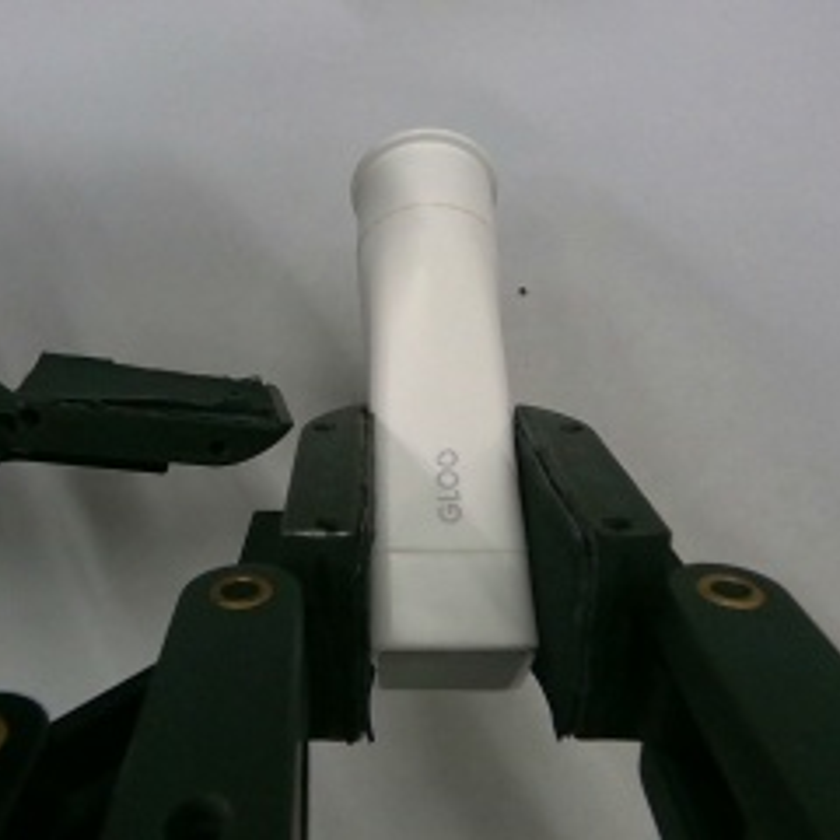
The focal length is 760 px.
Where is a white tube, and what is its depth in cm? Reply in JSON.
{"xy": [435, 400], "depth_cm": 8.6}
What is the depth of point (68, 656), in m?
0.144
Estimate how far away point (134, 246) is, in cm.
19.8
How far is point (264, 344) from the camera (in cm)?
17.9
